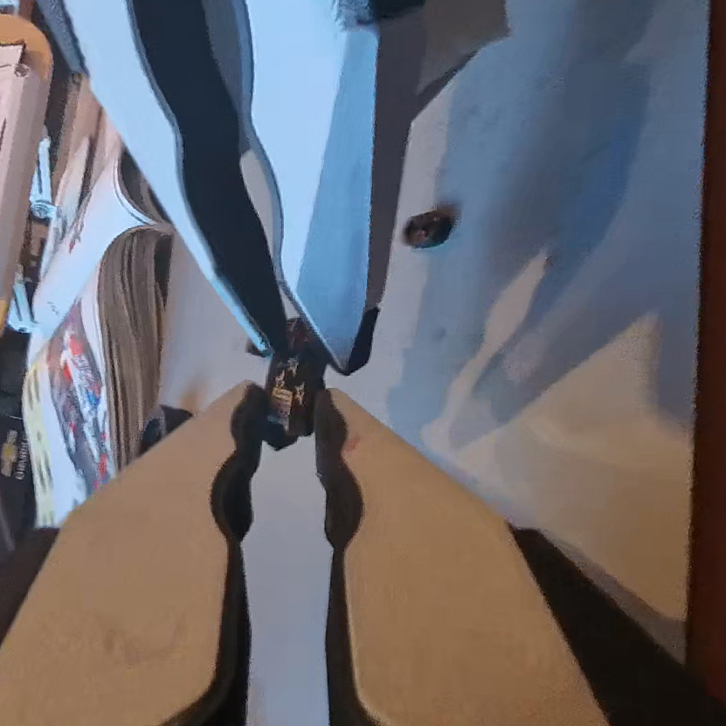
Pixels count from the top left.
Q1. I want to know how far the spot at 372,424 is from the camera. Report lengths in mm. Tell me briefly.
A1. Along the camera's viewing axis, the spot at 372,424 is 118 millimeters out.

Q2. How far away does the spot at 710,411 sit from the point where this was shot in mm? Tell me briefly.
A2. The spot at 710,411 sits 117 millimeters from the camera.

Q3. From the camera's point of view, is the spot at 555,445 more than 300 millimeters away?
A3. nope

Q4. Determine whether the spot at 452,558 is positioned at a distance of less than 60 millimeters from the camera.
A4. nope

